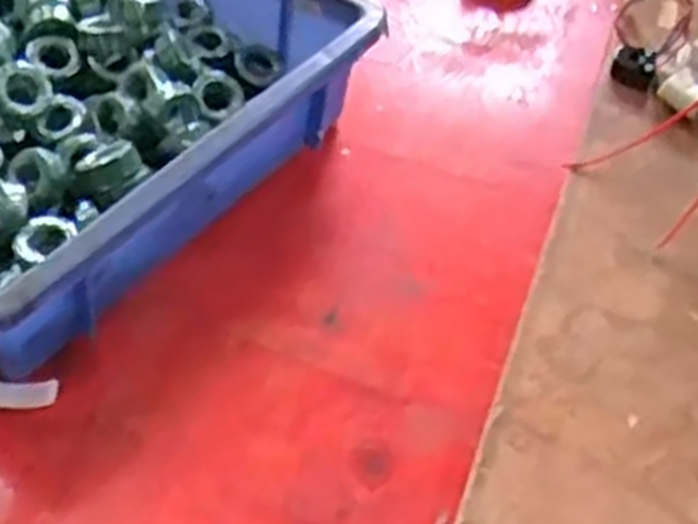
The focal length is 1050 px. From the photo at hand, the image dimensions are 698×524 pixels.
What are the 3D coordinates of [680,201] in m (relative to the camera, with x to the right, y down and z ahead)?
(0.186, -0.034, 0.593)

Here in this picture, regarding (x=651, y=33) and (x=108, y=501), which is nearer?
(x=108, y=501)

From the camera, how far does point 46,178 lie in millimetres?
520

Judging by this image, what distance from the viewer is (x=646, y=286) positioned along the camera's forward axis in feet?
1.801

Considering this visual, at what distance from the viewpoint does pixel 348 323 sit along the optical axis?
21.24 inches

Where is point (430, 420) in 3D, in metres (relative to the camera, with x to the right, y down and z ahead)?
(0.040, 0.077, 0.507)

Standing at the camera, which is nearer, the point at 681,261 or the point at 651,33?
the point at 681,261

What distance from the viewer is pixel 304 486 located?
47.9 centimetres

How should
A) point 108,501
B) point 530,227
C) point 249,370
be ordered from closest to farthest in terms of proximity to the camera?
point 108,501
point 249,370
point 530,227

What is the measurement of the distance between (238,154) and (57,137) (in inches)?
3.91

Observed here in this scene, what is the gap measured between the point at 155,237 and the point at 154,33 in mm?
141

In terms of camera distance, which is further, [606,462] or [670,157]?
[670,157]

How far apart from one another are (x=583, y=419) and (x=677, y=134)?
0.214 metres

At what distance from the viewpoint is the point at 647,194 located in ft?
1.951

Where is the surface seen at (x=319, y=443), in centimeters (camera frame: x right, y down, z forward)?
(-1.4, 8.6, 49.4)

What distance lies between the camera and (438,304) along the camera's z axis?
1.798 ft

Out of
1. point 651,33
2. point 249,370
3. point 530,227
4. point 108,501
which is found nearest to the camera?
point 108,501

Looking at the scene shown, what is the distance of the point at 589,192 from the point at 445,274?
0.099 m

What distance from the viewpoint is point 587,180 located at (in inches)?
23.56

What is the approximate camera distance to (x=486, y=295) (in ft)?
1.815

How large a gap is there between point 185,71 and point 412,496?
26.8cm

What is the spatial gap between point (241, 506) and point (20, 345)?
4.97 inches

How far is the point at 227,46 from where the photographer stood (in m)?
0.630
